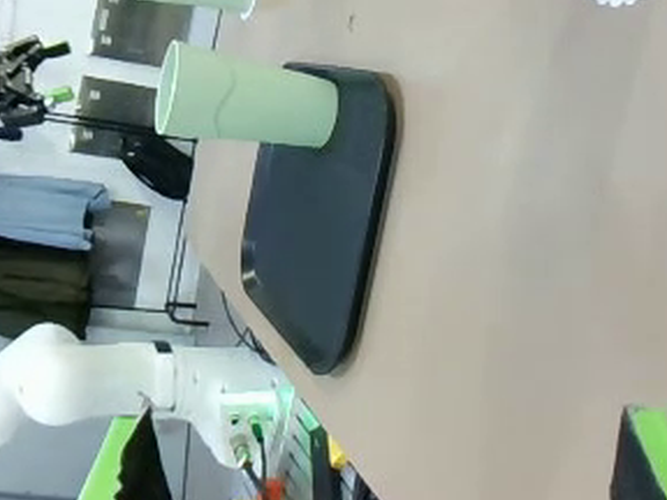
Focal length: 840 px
Question: distance from camera to the surface at (x=225, y=8)? Answer in a sentence.
Answer: The surface at (x=225, y=8) is at a depth of 115.7 centimeters.

Question: I want to know how far the surface at (x=517, y=468) is from the surface at (x=512, y=271). Answer in a sentence.
Answer: From the surface at (x=517, y=468) to the surface at (x=512, y=271) it is 11.6 centimeters.

Question: Which is farther from the spot the photo was taken from, the surface at (x=383, y=334) or the surface at (x=186, y=188)? Answer in a sentence.
Answer: Of the surface at (x=383, y=334) and the surface at (x=186, y=188), the more remote from the camera is the surface at (x=186, y=188).

Question: From where the camera stands, is the surface at (x=619, y=197) or the surface at (x=512, y=271) closer? Answer in a sentence.
Answer: Looking at the surface at (x=619, y=197) and the surface at (x=512, y=271), the camera sits closer to the surface at (x=619, y=197).

Question: Distance of the surface at (x=517, y=468) from the lens? Answer in a sentence.
Answer: From the lens, the surface at (x=517, y=468) is about 46.2 centimeters away.

Question: From the camera, how far is the surface at (x=554, y=350)? Answer in a sentence.
Answer: The range from the camera to the surface at (x=554, y=350) is 44.5 centimeters.

